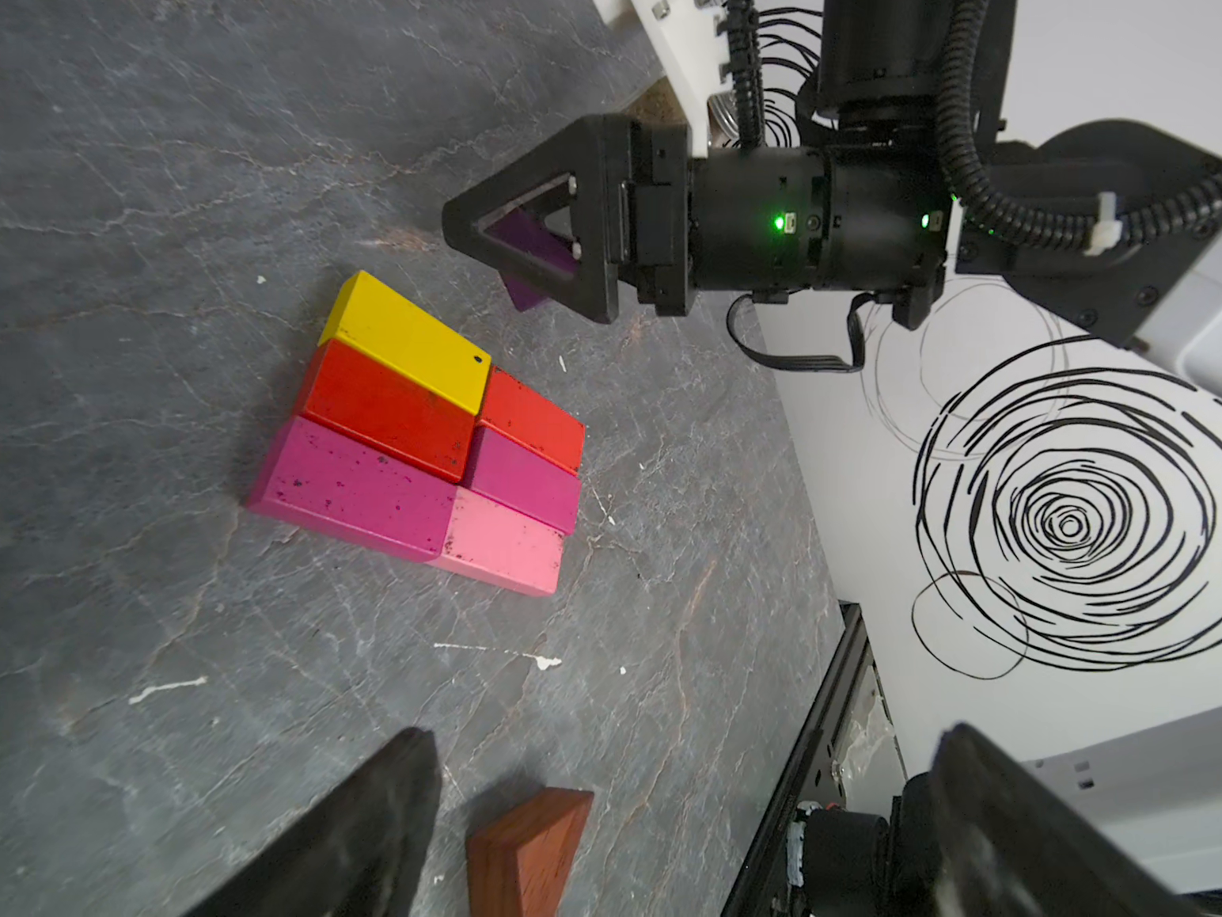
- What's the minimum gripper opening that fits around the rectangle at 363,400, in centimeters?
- Roughly 2.9 centimetres.
